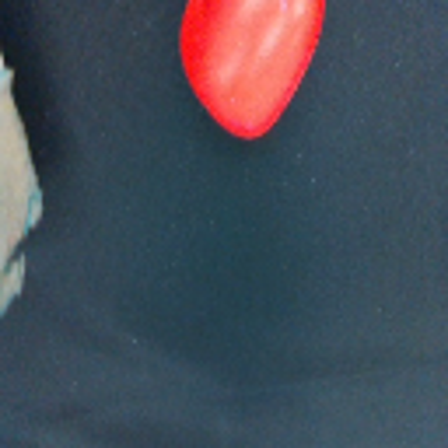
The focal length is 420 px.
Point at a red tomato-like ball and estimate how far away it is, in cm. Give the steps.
Pixel: (246, 61)
Endpoints: (187, 70), (302, 70)
Size in pixels = 302 - 187 = 115 px
Real size: about 4.4 cm
Depth = focal length * real size / size in pixels = 420 * 4.4 / 115 = 16.1 cm
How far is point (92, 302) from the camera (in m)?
0.238
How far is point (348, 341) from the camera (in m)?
0.247
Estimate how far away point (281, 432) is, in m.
0.277
